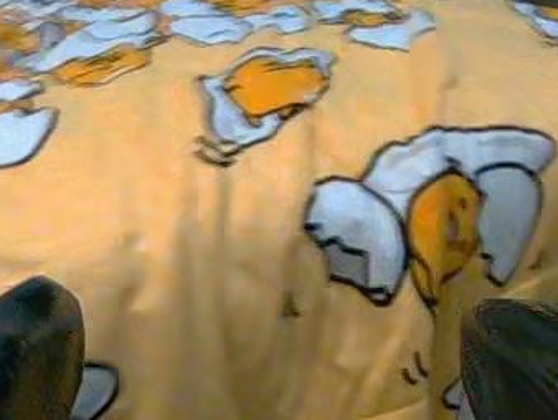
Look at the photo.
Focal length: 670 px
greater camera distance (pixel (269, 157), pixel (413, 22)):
Pixel (413, 22)
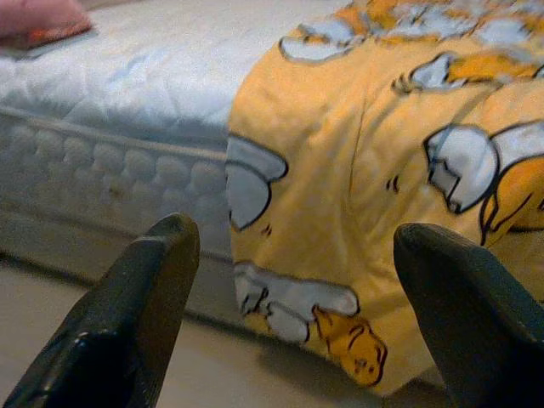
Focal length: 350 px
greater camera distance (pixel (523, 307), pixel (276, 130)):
Pixel (276, 130)
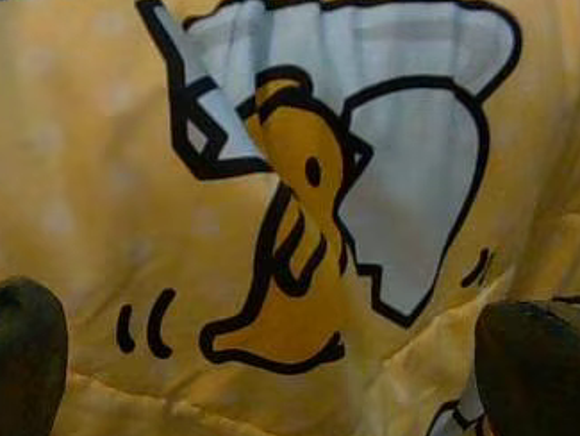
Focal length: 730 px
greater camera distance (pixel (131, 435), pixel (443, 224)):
Pixel (443, 224)
